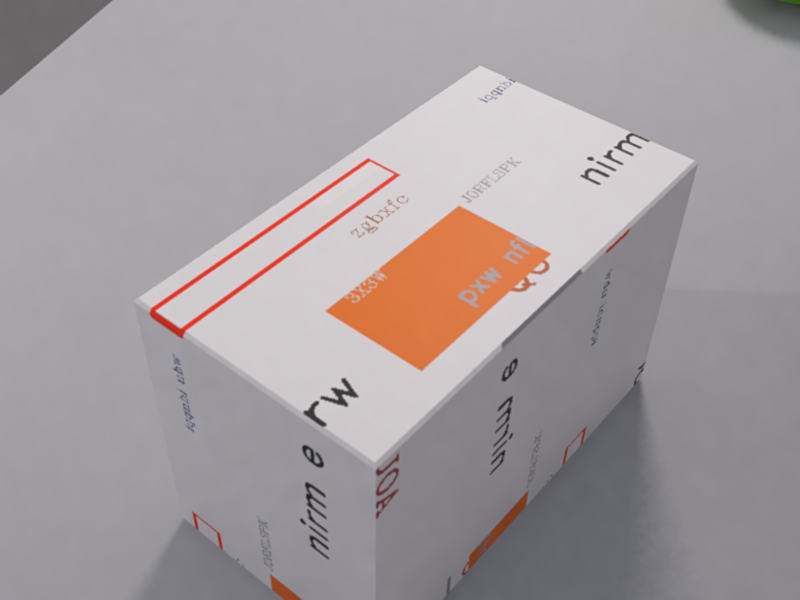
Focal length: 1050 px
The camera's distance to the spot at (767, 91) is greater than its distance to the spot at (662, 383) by 0.115m.
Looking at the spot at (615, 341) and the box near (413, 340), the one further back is the spot at (615, 341).
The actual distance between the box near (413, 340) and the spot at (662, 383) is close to 0.128m.
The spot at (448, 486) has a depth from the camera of 0.227m.
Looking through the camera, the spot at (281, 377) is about 0.207m away.
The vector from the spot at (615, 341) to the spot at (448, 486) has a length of 0.074m.
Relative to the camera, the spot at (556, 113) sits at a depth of 0.273m.
